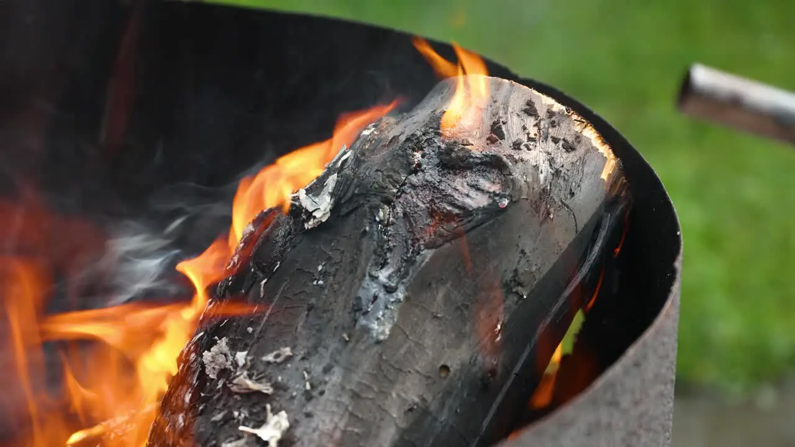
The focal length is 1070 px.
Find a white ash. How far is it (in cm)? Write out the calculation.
Location: (318, 203)
Endpoints: (306, 228), (334, 173)
Size in the image = √((334 - 306)² + (228 - 173)²) = 62 px
Real size ≈ 2.6 cm
Distance = focal length · real size / size in the image = 1070 · 2.6 / 62 = 44.9 cm
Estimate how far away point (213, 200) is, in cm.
66.3
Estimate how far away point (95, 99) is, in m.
0.646
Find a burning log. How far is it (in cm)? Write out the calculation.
Location: (408, 282)
Endpoints: (153, 444), (602, 142)
Size in the image = √((602 - 153)² + (444 - 142)²) = 541 px
Real size ≈ 22.1 cm
Distance = focal length · real size / size in the image = 1070 · 22.1 / 541 = 43.7 cm
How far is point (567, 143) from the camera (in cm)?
47.3
